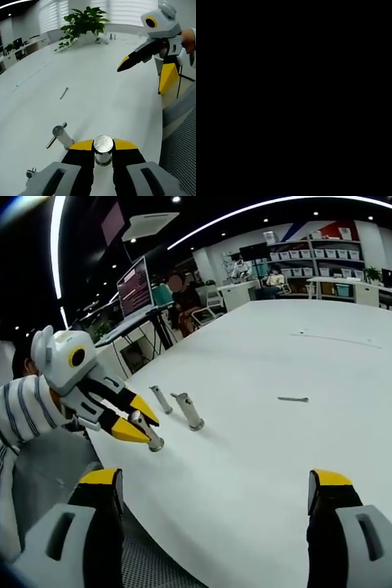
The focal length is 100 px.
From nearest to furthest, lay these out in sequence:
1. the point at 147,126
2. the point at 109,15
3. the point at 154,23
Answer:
1. the point at 154,23
2. the point at 147,126
3. the point at 109,15

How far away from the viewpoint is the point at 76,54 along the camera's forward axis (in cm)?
58.7

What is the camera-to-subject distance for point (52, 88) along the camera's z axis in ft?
1.055

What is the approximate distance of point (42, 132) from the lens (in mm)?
199

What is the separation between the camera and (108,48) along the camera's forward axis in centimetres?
65.3

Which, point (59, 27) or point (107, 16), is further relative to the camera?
point (59, 27)

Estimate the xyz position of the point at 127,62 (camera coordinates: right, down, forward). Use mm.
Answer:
(72, -88, 226)

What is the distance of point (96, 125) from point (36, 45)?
10.543 ft

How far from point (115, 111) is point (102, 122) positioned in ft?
0.145

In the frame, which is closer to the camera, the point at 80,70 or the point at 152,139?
the point at 152,139

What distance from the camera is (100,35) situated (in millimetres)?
916

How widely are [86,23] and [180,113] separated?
822 mm

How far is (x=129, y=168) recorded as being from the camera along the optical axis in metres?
0.053

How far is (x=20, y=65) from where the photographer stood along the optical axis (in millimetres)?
593

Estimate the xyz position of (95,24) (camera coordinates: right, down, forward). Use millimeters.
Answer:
(-25, -607, 652)

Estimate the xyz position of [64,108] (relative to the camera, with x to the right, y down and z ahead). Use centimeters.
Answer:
(-8.8, 2.7, 25.3)

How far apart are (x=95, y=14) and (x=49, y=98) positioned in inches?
30.96

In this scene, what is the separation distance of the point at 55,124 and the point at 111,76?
9.80 inches

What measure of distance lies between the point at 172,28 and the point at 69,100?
0.306m

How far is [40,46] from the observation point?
2.350 meters

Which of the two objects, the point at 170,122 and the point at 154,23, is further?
the point at 170,122

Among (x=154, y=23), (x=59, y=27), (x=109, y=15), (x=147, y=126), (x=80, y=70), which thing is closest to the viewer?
(x=154, y=23)

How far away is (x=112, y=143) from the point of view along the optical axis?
0.093 meters
